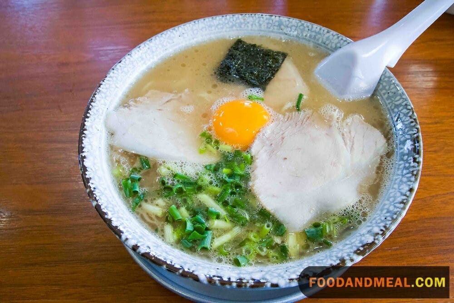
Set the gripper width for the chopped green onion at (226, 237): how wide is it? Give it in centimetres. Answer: 0.5
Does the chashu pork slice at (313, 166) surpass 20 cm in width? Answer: Nope
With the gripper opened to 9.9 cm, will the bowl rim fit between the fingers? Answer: Nope
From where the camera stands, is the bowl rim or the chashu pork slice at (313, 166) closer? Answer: bowl rim
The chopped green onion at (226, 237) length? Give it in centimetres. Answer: 2.0
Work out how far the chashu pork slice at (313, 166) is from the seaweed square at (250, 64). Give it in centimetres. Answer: 10.5
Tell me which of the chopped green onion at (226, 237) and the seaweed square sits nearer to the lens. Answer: chopped green onion
